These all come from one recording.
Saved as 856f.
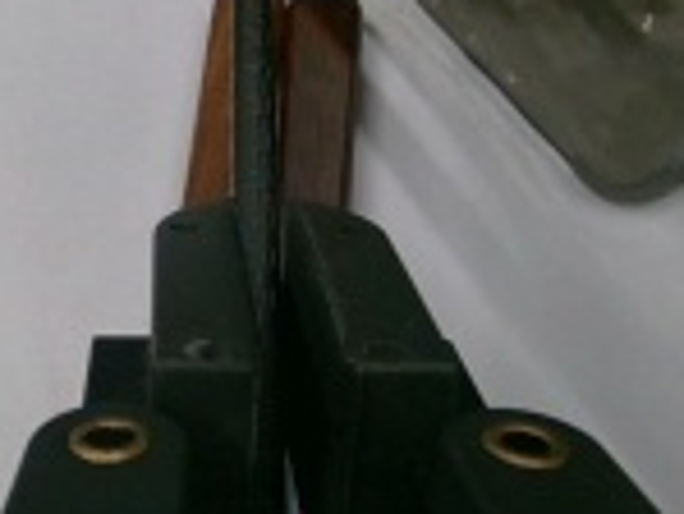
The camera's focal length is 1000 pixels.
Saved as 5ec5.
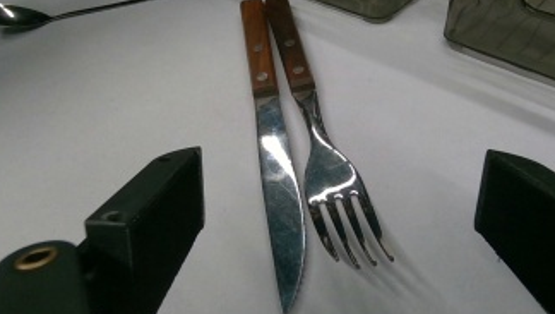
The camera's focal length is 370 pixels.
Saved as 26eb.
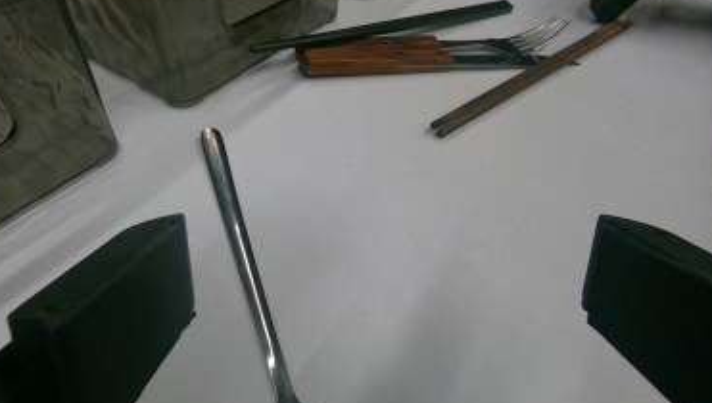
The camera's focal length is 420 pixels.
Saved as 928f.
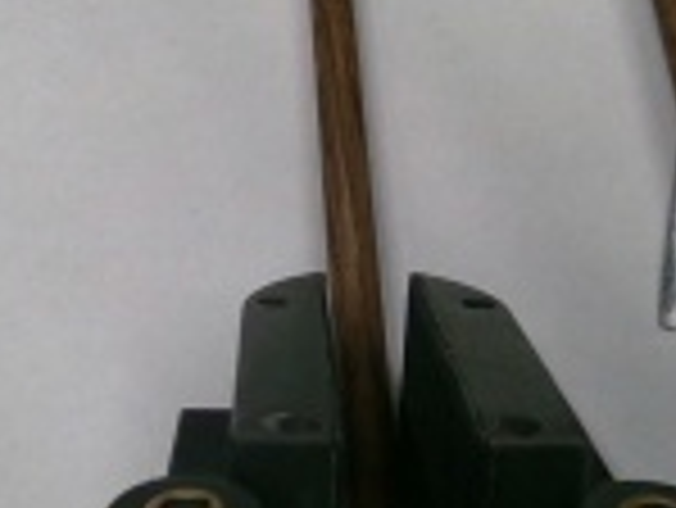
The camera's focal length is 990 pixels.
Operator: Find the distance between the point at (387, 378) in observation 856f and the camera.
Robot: About 2.9 inches.
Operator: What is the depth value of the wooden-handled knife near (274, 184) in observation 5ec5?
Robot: About 6.2 inches.
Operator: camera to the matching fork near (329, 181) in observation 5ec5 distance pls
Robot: About 6.0 inches.
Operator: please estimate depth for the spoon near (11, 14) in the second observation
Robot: About 11.7 inches.
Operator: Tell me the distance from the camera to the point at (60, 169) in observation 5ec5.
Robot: About 7.5 inches.
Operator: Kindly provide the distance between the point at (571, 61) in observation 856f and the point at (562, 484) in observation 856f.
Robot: About 5.3 inches.
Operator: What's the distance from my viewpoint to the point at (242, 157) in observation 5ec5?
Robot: About 6.8 inches.
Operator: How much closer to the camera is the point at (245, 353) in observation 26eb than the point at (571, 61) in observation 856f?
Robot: 1.9 inches.
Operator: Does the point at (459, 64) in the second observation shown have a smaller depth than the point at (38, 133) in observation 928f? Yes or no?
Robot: No.
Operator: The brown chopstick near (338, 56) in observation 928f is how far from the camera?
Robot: About 5.1 inches.
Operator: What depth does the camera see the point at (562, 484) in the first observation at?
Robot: About 2.7 inches.
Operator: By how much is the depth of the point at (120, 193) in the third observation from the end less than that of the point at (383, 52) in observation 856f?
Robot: 5.9 inches.
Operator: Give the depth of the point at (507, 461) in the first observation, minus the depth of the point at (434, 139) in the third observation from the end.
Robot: -3.5 inches.
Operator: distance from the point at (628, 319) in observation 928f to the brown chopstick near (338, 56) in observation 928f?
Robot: About 1.9 inches.
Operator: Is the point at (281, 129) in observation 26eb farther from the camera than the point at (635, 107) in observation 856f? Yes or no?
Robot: Yes.
